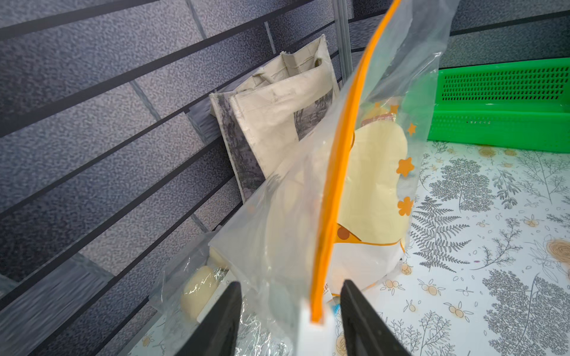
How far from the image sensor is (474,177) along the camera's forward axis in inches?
17.08

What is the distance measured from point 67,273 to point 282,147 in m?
0.41

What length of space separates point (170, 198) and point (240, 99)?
0.870 feet

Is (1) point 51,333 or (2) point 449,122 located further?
(2) point 449,122

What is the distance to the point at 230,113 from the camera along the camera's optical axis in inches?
15.28

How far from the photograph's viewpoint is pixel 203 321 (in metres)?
0.07

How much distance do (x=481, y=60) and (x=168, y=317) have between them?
3.284ft

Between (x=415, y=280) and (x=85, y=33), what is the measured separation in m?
0.63

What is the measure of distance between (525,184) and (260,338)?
56.3cm

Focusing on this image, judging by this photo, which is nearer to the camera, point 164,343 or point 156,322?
point 164,343

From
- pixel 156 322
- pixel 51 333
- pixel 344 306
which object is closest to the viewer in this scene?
pixel 344 306

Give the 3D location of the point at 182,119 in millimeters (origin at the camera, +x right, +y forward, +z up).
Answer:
(-222, 420, 113)

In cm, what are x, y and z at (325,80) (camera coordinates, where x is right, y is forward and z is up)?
(6.7, 35.6, 15.9)

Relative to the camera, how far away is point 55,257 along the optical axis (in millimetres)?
317

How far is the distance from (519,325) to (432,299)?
93 millimetres

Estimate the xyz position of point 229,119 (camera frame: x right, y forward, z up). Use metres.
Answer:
(-0.115, 0.395, 0.106)

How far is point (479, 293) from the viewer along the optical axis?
29.3 centimetres

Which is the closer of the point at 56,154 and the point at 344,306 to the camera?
the point at 344,306

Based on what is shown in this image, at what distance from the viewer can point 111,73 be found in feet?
1.08

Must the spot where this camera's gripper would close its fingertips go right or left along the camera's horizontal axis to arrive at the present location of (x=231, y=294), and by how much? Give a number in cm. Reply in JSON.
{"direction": "left", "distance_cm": 2.3}

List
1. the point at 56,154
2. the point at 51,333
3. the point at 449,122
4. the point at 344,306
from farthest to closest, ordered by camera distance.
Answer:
1. the point at 449,122
2. the point at 51,333
3. the point at 56,154
4. the point at 344,306

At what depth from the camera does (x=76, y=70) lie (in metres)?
0.30

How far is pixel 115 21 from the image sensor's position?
321 mm

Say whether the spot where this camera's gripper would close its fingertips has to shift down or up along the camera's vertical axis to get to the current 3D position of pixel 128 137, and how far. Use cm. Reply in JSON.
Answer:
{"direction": "up", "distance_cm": 11.6}

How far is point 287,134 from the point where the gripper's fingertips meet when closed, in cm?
29.9

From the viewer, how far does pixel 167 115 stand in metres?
0.40

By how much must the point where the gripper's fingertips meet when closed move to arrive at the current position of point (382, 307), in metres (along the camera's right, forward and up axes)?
(0.149, 0.222, -0.143)
